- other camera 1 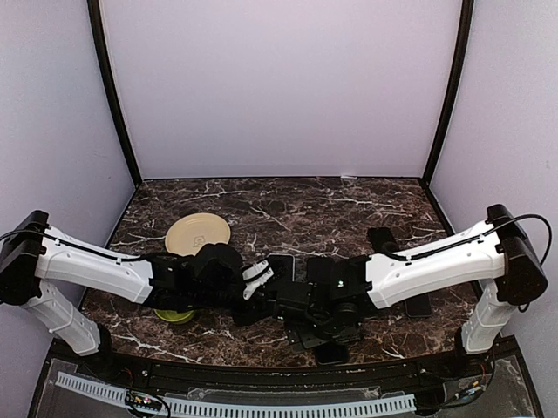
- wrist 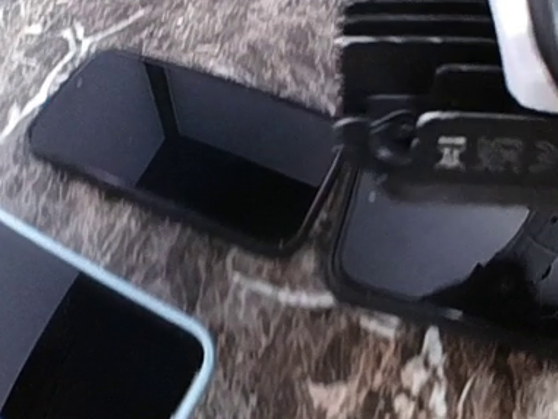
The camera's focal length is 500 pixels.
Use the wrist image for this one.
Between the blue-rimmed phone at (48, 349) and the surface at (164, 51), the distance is 0.171 m.
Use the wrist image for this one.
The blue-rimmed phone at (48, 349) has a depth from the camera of 0.174 m.
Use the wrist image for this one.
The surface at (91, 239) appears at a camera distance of 0.210 m.
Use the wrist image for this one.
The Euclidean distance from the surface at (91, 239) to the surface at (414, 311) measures 0.140 m.
